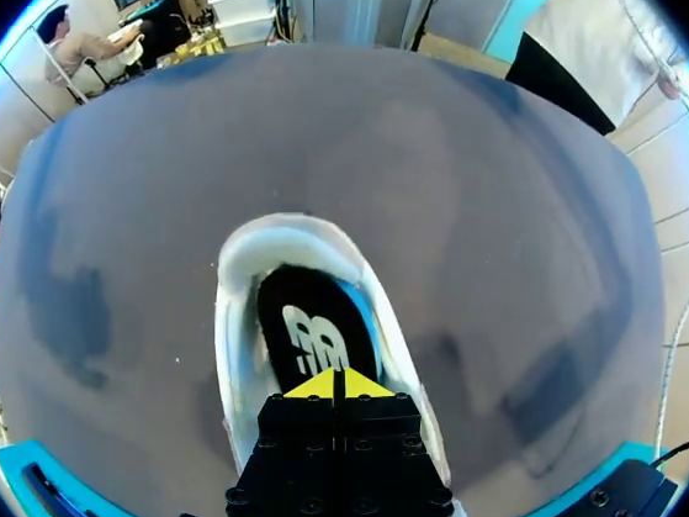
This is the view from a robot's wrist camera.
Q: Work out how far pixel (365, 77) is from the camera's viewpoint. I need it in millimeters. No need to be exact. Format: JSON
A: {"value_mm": 254}
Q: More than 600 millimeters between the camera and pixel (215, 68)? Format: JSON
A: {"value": false}
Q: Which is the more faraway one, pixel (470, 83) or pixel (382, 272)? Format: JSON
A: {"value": "pixel (470, 83)"}
